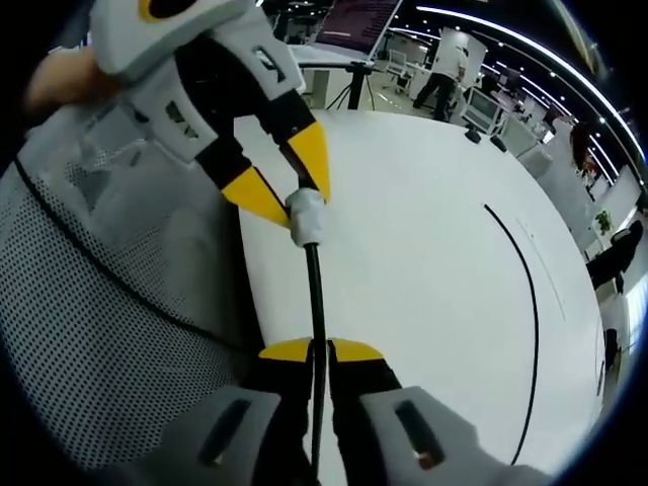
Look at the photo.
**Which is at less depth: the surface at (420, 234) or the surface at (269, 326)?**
The surface at (269, 326)

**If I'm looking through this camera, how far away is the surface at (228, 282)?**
21.2 cm

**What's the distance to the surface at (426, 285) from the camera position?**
23.6 cm

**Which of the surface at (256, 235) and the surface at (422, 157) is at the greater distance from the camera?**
The surface at (422, 157)

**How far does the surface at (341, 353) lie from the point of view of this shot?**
8.8 cm

